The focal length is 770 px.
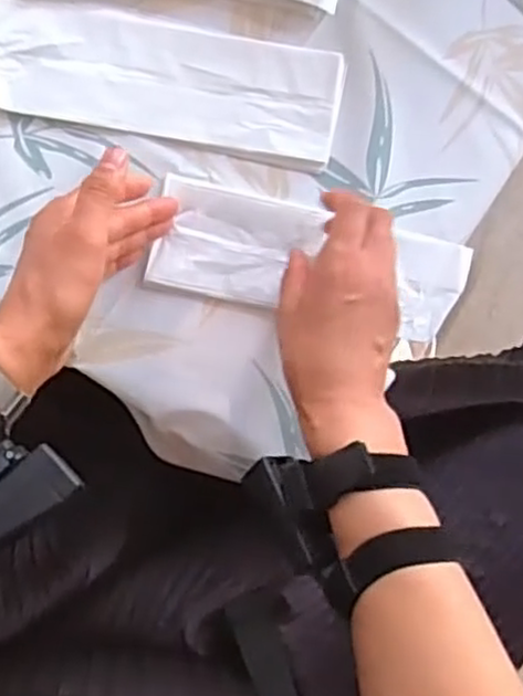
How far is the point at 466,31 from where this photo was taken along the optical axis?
574 mm

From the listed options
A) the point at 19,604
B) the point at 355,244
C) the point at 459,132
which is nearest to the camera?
the point at 355,244

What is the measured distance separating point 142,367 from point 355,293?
0.184 meters

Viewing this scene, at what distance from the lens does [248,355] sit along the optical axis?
22.53 inches

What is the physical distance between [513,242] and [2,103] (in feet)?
2.581

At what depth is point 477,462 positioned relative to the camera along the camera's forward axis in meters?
0.589

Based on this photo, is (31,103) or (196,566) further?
(196,566)

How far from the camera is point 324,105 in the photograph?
1.847ft

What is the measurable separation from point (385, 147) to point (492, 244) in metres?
0.574

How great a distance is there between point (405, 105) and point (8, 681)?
18.10 inches

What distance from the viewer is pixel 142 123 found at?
0.551m

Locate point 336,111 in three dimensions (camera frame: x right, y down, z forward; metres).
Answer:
(0.056, -0.178, 0.566)

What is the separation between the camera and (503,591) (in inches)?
21.71

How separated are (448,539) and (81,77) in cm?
41.9

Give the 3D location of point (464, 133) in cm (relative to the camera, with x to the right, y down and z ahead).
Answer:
(15.7, -16.6, 58.3)

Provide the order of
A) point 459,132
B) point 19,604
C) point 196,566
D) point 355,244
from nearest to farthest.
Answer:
point 355,244 < point 19,604 < point 459,132 < point 196,566

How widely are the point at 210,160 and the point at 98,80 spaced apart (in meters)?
0.099

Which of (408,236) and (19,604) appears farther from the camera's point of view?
(408,236)

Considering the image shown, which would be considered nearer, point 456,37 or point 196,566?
point 456,37

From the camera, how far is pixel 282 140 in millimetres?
565

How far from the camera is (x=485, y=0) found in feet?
1.894

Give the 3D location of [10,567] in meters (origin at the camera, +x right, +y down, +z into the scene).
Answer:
(-0.172, 0.149, 0.545)

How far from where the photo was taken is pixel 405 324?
1.949 ft
